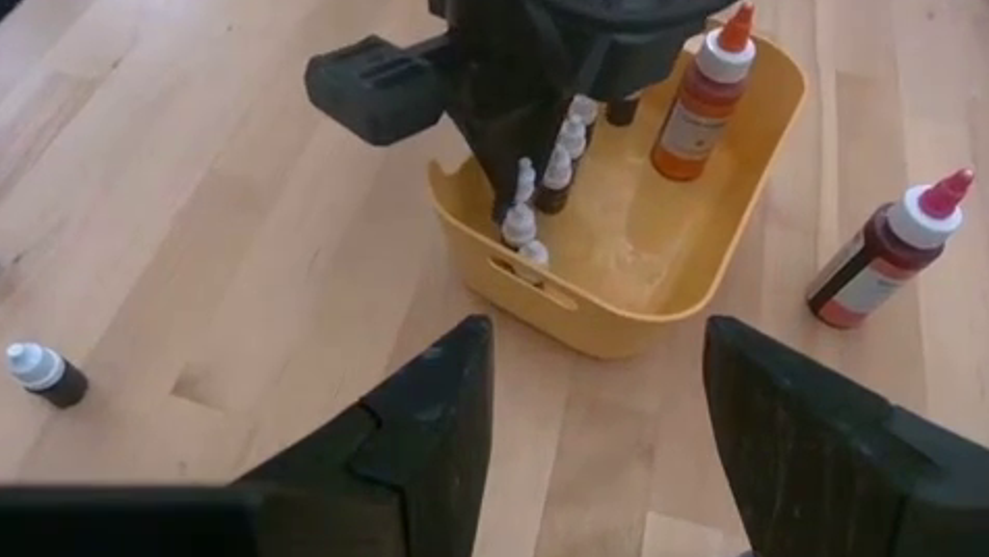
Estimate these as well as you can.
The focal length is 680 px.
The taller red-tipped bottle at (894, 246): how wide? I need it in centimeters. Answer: 3.3
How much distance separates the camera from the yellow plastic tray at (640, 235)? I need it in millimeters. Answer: 394
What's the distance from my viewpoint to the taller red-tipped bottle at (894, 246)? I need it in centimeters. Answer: 32.0
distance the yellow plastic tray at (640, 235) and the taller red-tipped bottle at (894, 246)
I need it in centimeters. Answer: 13.1
